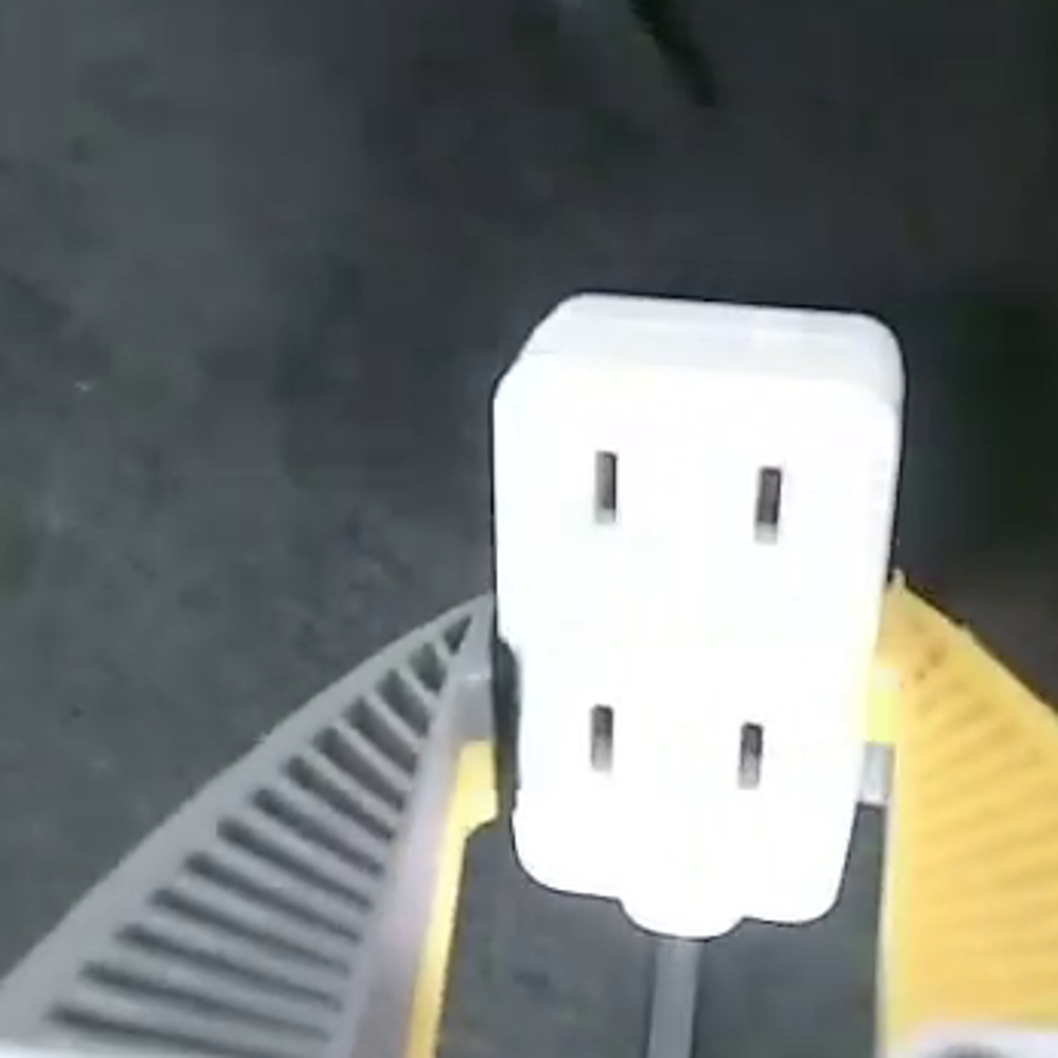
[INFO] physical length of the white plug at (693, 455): 5 centimeters
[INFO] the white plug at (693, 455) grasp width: 3 centimeters
